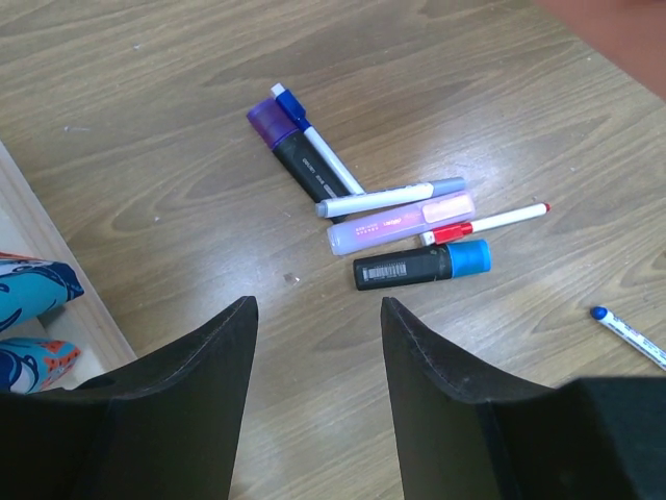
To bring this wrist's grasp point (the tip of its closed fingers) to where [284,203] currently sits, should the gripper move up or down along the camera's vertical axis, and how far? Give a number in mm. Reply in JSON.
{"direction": "up", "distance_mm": 58}

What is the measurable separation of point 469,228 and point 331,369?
6.03 inches

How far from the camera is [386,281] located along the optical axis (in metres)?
0.31

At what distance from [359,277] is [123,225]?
18.0cm

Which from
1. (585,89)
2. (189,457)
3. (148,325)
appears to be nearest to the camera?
(189,457)

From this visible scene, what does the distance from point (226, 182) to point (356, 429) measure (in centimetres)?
21.2

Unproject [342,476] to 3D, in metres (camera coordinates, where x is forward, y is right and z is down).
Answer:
(0.304, 0.005, 0.166)

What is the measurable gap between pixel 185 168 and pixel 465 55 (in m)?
0.25

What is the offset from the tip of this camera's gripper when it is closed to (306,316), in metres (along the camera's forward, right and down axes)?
(0.161, -0.016, 0.028)

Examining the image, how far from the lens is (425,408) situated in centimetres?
7.7

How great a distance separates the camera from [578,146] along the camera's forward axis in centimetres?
35.0

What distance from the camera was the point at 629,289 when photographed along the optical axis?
1.130 feet

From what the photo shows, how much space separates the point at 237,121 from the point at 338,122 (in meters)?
0.08

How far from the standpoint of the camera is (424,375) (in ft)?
0.26

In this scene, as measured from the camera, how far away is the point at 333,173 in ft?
1.03

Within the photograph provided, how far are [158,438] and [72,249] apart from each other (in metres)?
0.28

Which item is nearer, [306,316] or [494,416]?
[494,416]

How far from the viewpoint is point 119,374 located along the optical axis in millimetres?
80

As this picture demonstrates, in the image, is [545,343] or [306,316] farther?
[545,343]

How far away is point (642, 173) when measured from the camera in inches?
13.99

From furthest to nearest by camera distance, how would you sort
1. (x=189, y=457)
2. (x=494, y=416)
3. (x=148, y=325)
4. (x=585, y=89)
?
(x=585, y=89) → (x=148, y=325) → (x=189, y=457) → (x=494, y=416)

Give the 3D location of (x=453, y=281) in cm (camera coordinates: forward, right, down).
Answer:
(32.6, 9.4, 2.1)

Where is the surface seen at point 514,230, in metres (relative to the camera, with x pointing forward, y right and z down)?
(0.336, 0.148, -0.020)

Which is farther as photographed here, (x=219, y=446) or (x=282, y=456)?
(x=282, y=456)

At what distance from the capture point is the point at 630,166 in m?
0.35

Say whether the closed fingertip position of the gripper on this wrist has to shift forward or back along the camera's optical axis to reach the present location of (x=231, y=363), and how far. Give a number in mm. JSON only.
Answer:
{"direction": "back", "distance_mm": 38}

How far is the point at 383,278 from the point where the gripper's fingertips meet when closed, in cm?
16.3
